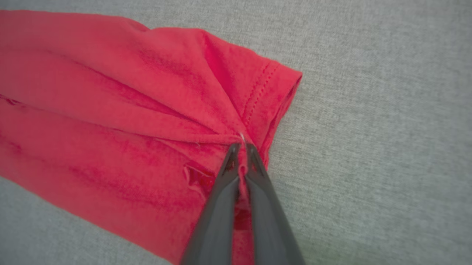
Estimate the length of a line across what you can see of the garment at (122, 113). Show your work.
True size ≈ 13.5 cm
Endpoints: (79, 215), (159, 28)
Apparent size = √((159 − 79)² + (215 − 28)²) = 203 px
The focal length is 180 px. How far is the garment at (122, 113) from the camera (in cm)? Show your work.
Distance = focal length × true size ÷ apparent size = 180 × 13.5 ÷ 203 = 12.0 cm
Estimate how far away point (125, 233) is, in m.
0.109
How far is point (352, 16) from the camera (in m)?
0.114
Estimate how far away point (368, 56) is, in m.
0.106
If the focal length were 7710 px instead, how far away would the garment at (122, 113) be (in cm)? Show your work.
Distance = focal length × true size ÷ apparent size = 7710 × 13.5 ÷ 203 = 512.7 cm
